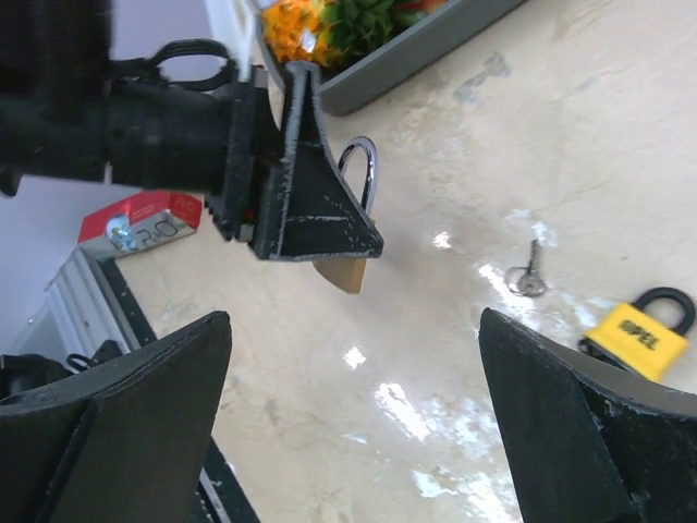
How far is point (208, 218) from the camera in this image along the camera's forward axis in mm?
527

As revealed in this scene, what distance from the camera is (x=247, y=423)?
0.413 m

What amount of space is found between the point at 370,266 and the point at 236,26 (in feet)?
0.777

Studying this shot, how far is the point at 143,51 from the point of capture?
546 millimetres

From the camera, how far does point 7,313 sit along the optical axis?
0.639 metres

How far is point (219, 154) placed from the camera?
0.723ft

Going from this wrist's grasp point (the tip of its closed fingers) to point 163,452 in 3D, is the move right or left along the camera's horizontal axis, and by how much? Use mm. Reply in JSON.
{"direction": "left", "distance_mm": 43}

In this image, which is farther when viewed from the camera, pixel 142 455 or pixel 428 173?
pixel 428 173

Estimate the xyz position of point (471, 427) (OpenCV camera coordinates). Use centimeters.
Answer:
(8.5, 11.8, 31.7)

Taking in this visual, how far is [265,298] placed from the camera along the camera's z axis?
44.8cm

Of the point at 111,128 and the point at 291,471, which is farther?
the point at 291,471

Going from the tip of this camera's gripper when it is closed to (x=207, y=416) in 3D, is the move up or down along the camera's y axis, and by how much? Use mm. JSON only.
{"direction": "down", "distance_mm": 26}

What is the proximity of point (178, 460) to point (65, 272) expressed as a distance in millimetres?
669

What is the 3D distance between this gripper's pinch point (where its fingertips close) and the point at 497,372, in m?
0.050

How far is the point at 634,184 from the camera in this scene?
312 millimetres

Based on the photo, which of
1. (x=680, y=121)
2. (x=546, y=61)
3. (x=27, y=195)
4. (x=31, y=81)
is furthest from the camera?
(x=27, y=195)

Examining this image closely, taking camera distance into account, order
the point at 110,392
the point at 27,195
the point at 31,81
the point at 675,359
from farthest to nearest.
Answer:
1. the point at 27,195
2. the point at 675,359
3. the point at 31,81
4. the point at 110,392

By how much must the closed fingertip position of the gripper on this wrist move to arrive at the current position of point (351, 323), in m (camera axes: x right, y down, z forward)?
(-0.004, 0.032, 0.241)

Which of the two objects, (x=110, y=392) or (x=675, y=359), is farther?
(x=675, y=359)

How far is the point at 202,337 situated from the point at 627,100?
364mm

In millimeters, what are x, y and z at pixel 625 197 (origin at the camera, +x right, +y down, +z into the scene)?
(198, -52, 312)

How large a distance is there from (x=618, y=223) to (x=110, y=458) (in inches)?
13.27

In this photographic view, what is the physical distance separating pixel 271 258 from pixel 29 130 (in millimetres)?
118

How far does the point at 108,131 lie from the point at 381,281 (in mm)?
248

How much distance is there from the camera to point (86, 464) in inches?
2.75

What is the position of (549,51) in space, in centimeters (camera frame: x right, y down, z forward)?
(17.0, -19.2, 37.5)

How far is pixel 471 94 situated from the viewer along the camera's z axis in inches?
15.79
